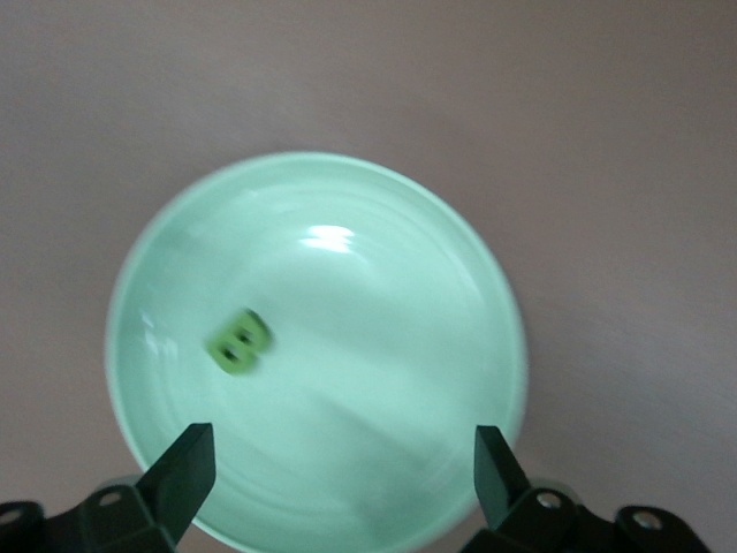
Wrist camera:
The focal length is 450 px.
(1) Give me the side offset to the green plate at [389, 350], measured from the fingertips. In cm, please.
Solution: 1.9 cm to the right to line up with the green plate at [389, 350].
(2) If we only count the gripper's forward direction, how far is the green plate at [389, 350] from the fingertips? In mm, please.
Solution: About 66 mm along the axis.
